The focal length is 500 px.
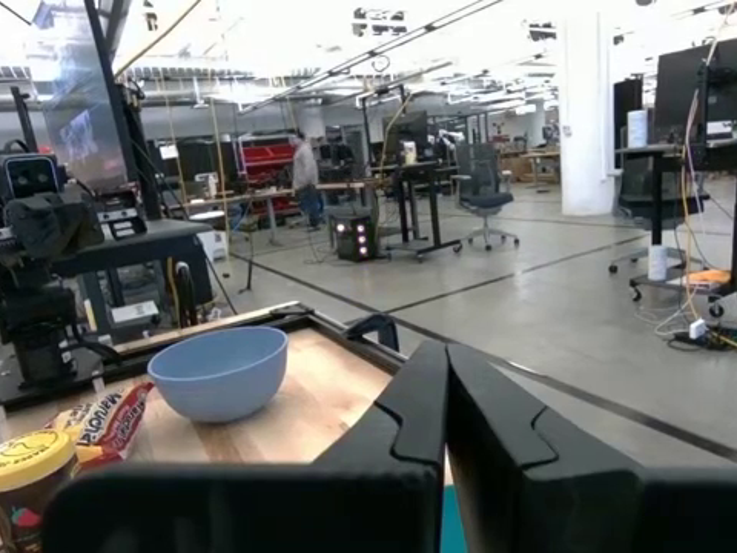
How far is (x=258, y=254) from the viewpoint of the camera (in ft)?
20.649

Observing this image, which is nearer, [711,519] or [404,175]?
[711,519]

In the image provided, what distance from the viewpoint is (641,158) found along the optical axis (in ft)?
10.937

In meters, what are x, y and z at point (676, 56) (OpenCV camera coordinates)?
(1.791, -1.282, 2.788)

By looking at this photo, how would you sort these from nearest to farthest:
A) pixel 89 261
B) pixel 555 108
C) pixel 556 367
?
pixel 89 261 < pixel 556 367 < pixel 555 108

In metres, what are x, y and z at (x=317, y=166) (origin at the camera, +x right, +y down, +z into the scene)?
(-0.590, -1.287, 5.931)

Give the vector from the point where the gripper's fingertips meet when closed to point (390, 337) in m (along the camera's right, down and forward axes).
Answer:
(0.017, 0.071, 0.635)

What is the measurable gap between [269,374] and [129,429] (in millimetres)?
143

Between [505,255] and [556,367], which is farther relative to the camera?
[505,255]

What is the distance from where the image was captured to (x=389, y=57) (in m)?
5.927

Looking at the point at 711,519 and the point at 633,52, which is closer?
the point at 711,519

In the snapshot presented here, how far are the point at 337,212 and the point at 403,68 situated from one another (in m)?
1.965

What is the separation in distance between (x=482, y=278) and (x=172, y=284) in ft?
10.079

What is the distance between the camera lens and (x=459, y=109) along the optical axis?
20.295ft

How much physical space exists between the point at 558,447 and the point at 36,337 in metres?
0.759

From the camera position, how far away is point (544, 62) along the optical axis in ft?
19.899

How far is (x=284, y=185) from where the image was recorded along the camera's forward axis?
6.064m

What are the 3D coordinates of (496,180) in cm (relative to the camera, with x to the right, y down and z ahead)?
(137.6, -102.4, 527.3)

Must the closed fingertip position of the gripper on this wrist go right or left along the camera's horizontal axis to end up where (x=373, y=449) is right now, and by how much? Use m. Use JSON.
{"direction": "left", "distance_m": 0.017}

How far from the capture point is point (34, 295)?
0.645 metres

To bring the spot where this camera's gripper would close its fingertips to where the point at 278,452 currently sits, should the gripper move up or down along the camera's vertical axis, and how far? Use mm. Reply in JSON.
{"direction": "down", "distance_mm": 150}

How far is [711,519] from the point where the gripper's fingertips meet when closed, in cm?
7.5

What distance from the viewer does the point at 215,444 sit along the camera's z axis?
513 millimetres

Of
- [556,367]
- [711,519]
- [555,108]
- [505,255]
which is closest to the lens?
[711,519]

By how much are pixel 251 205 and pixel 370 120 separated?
177.1 cm

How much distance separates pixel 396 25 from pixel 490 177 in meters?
2.160

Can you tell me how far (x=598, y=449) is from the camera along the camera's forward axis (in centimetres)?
6.0
